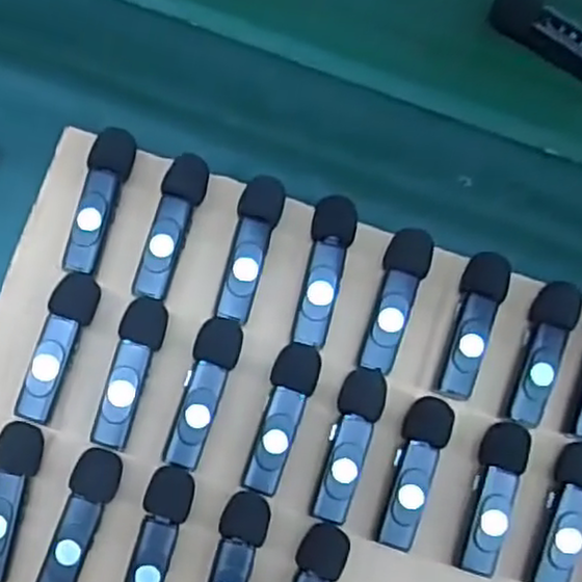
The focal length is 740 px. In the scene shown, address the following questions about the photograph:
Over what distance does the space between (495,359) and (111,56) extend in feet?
0.74

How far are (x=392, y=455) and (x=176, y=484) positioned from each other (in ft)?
0.31

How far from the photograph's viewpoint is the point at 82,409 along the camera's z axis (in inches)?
11.94

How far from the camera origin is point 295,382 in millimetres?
315

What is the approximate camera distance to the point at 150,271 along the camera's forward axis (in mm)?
312

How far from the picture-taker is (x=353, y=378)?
1.065 feet

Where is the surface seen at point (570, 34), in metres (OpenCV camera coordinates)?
(0.131, -0.121, 0.401)

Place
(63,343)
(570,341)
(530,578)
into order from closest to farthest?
(63,343), (530,578), (570,341)

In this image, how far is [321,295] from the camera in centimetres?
32.1

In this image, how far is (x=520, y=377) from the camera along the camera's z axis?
0.34 m

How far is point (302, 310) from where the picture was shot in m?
0.32

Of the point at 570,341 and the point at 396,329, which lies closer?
the point at 396,329

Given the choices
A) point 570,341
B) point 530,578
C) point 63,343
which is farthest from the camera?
point 570,341

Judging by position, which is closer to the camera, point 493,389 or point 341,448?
point 341,448

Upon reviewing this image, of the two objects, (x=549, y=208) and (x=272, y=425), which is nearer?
(x=272, y=425)

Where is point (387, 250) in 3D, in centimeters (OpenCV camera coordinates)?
(4.0, -1.6, 34.1)

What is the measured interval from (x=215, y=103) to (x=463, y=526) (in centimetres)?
21.8

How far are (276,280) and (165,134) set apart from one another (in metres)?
0.08

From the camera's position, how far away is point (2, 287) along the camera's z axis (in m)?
0.31

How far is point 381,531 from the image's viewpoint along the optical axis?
309 millimetres

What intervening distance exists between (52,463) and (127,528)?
1.66 inches

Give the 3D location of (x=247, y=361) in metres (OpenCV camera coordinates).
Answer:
(-0.020, 0.031, 0.323)

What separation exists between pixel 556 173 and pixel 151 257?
20.0cm
